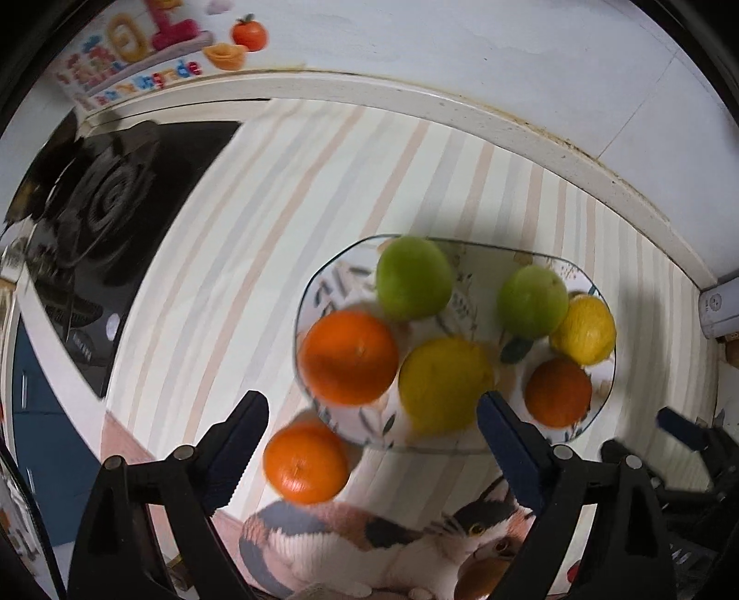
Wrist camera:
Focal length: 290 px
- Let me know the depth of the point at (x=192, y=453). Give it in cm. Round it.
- 6 cm
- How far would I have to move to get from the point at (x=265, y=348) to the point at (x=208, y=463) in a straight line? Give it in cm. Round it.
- 16 cm
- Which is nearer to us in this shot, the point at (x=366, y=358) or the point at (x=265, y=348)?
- the point at (x=366, y=358)
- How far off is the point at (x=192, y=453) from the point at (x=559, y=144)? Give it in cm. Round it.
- 37 cm
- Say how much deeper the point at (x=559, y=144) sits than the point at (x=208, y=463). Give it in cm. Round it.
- 16 cm
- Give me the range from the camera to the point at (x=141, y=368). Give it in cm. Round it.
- 22 cm
